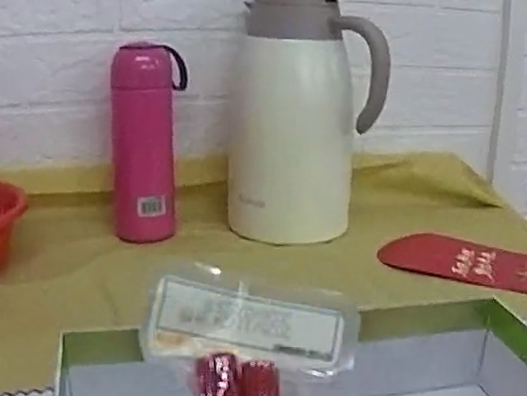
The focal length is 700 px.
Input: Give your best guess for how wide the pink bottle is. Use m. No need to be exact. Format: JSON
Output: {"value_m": 0.06}
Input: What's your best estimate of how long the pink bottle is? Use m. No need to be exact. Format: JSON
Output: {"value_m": 0.20}
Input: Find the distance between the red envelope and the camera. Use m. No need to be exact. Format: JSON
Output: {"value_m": 0.70}
